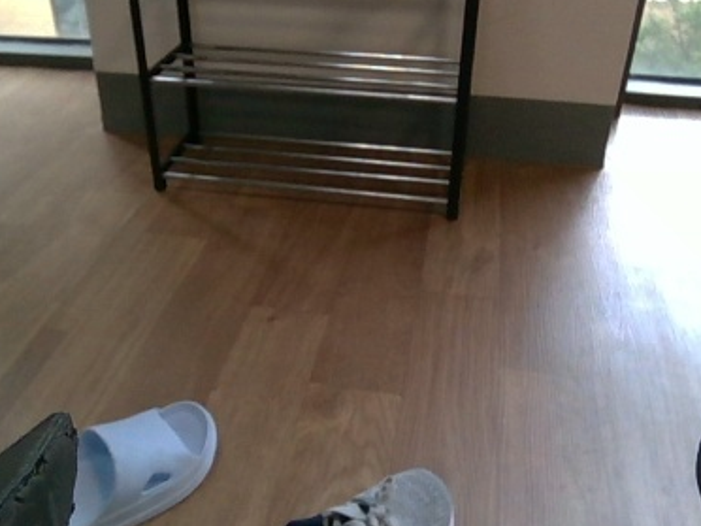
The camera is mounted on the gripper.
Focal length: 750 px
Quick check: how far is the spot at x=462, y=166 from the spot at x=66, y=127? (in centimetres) 77.2
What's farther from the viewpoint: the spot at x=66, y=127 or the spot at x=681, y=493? spot at x=66, y=127
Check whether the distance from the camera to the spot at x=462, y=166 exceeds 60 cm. yes
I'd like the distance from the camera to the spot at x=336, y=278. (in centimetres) 102.3
